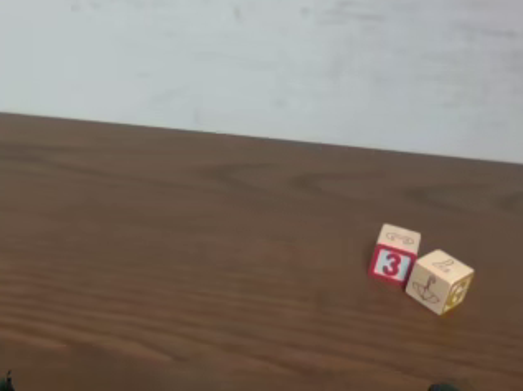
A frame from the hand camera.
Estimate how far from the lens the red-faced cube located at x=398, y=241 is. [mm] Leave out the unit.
395
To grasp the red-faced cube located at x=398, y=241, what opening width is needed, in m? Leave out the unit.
0.029
